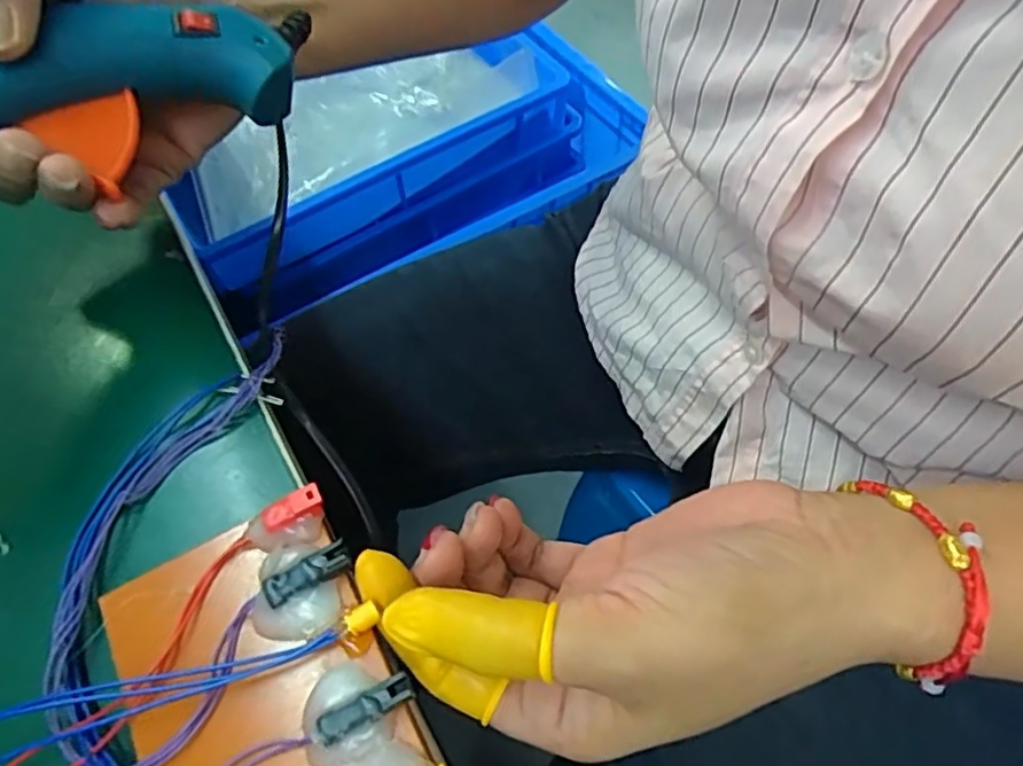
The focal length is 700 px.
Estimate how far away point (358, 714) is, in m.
0.190
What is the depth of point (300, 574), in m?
0.211
